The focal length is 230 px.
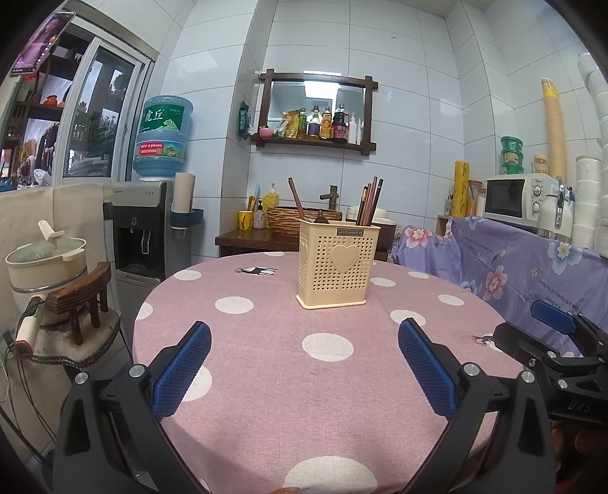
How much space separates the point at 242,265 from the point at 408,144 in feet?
4.332

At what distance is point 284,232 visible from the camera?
1.075m

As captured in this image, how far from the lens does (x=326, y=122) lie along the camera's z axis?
1.222 m

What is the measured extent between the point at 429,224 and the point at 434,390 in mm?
1584

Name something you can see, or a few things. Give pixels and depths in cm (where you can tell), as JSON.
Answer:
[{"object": "microwave", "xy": [517, 197]}, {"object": "pot", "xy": [42, 262]}, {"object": "round pink polka-dot table", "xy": [266, 372], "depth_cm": 24.0}, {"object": "wooden utensil", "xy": [295, 203]}, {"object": "wooden side table", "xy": [258, 239], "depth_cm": 103.3}, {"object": "water dispenser", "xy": [144, 228]}]

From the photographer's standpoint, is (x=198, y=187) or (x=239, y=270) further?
(x=198, y=187)

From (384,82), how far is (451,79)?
60.7 cm

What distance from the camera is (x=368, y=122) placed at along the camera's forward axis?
1255 millimetres

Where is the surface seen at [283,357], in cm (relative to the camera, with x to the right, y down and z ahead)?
(-2.7, 12.9, 27.1)

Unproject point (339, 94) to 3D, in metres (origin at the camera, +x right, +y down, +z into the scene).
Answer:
(0.226, -1.052, 1.255)

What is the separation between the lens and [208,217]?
1.067 m

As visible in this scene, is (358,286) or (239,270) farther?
(239,270)

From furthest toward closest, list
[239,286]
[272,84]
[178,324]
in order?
1. [272,84]
2. [239,286]
3. [178,324]

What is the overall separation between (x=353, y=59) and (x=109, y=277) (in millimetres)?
1795

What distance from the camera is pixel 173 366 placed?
0.228ft

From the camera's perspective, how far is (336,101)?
4.165 ft

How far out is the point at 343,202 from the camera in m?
1.412

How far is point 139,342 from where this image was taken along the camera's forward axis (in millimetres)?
240
